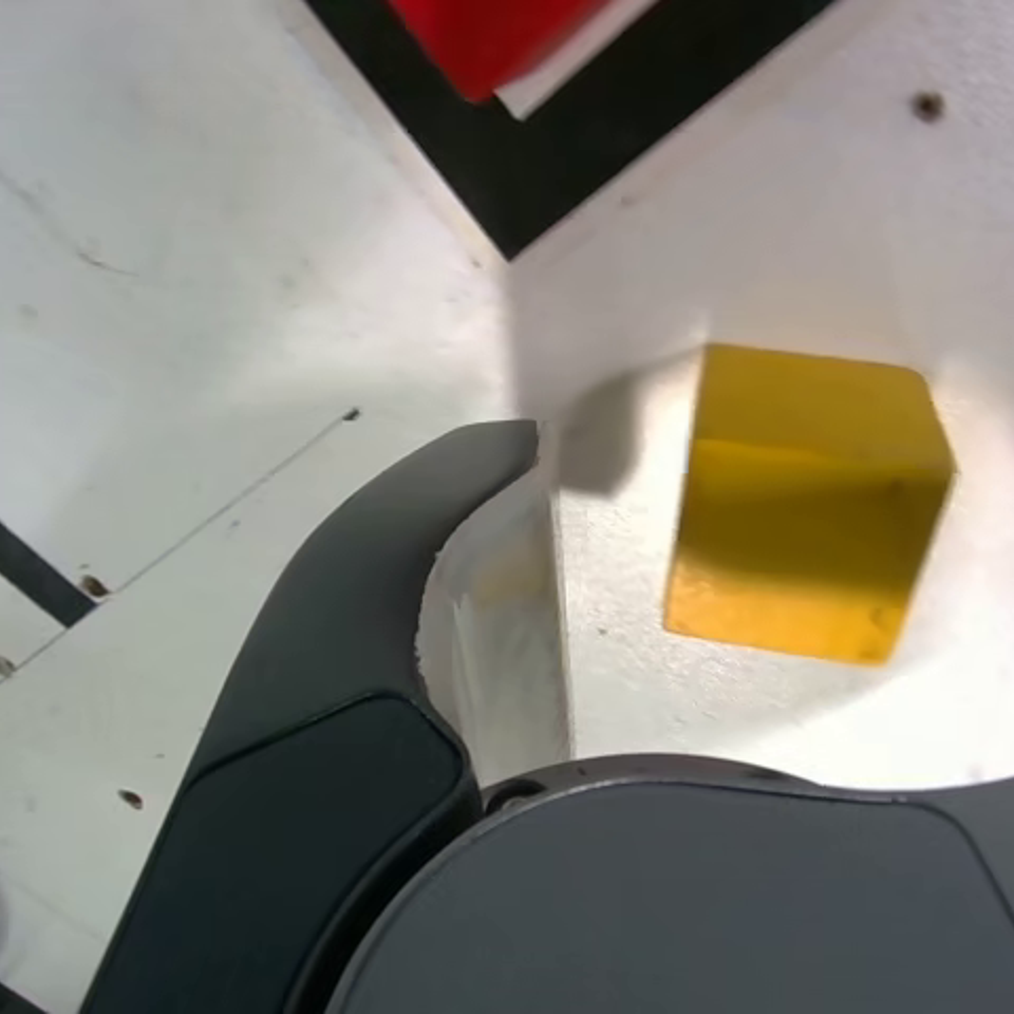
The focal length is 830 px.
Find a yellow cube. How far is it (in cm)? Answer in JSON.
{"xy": [801, 501], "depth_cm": 12.8}
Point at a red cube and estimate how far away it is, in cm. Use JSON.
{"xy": [505, 36], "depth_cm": 10.0}
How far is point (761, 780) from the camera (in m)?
0.061
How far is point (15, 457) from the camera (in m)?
0.217
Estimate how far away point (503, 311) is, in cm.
16.4
